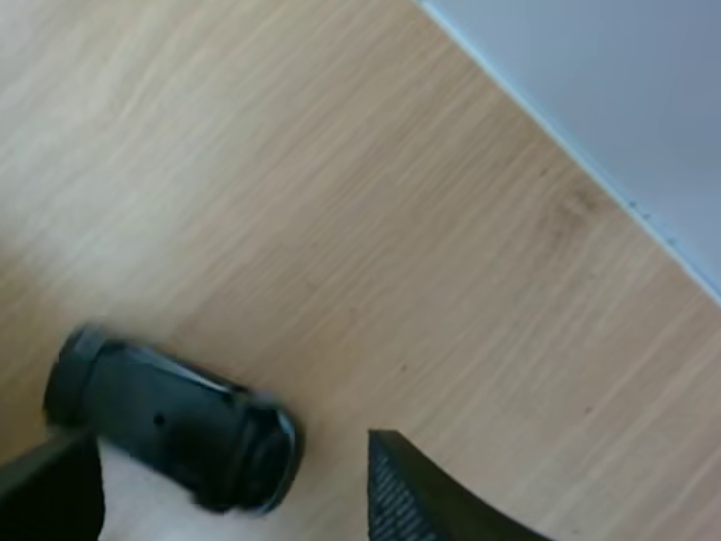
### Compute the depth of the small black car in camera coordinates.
14.9 centimetres

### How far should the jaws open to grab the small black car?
2.9 centimetres

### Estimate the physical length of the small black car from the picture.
7.3 centimetres

